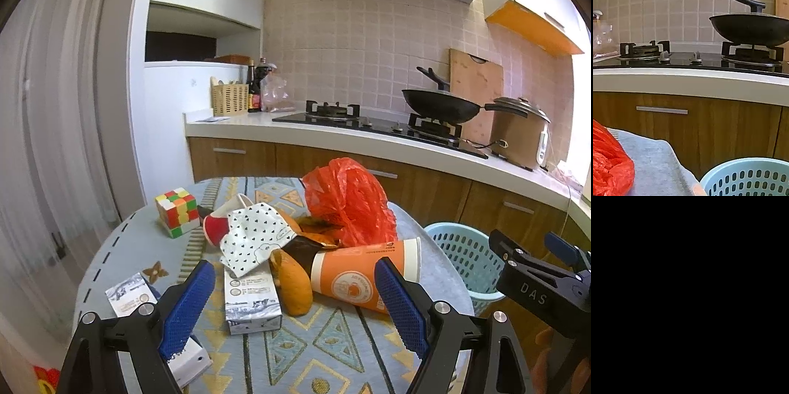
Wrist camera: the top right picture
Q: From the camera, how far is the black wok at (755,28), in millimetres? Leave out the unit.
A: 601
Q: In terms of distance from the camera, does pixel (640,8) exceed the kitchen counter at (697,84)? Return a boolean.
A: true
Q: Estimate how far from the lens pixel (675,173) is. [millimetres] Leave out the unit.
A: 327
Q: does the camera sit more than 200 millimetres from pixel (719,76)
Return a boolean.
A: true
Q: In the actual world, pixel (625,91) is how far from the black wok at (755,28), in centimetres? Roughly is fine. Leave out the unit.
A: 40
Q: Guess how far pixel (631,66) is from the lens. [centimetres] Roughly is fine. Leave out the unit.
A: 63
